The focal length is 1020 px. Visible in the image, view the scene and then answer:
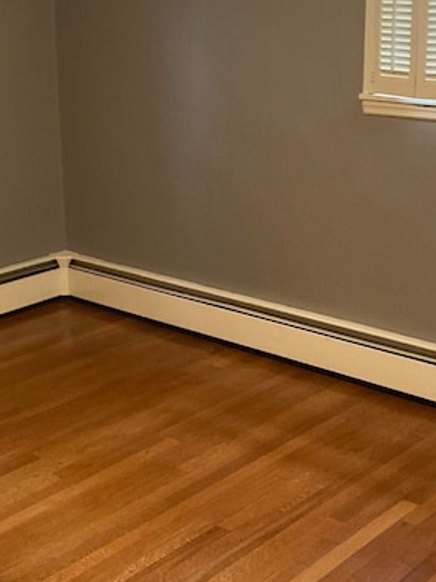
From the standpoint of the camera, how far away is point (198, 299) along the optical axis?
441 centimetres

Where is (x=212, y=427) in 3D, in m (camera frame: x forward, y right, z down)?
(3.61, -0.02, 0.48)

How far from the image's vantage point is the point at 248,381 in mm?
3992

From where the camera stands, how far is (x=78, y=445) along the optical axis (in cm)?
350

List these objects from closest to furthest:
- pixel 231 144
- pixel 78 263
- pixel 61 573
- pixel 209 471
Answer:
pixel 61 573 → pixel 209 471 → pixel 231 144 → pixel 78 263

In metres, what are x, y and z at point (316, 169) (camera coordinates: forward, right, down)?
(3.89, 0.38, -0.47)

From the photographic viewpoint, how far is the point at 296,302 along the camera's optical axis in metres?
4.11

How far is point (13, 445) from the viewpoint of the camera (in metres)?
3.50

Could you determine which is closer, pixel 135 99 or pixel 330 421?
pixel 330 421

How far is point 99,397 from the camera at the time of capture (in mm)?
3878

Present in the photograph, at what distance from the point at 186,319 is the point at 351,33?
1.49 metres

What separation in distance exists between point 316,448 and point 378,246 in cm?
82

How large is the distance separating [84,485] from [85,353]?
113 centimetres

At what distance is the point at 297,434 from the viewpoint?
3.55 meters

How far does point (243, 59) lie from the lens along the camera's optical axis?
13.1 ft

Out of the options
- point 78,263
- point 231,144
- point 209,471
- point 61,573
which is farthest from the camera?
point 78,263

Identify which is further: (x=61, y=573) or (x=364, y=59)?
(x=364, y=59)

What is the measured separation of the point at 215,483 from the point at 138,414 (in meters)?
0.59

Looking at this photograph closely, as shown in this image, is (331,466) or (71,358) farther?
(71,358)

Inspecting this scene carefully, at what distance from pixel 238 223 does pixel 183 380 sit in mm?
698

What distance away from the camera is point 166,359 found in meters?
4.22

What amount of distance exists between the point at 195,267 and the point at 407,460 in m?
1.46

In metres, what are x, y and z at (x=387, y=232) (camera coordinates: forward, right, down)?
(3.75, 0.63, -0.22)
